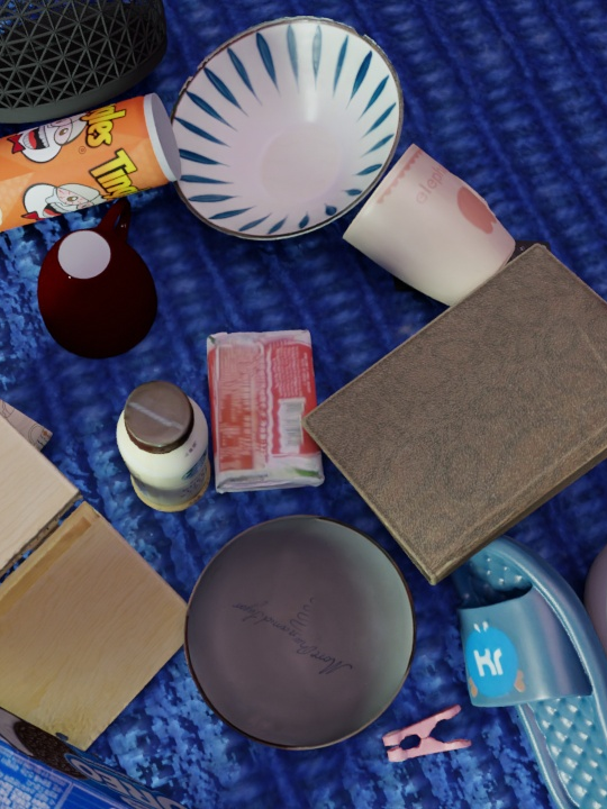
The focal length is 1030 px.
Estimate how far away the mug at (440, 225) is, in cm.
75.4
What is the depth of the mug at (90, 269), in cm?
73.7
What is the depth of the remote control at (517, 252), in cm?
78.9
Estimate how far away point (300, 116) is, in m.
0.73
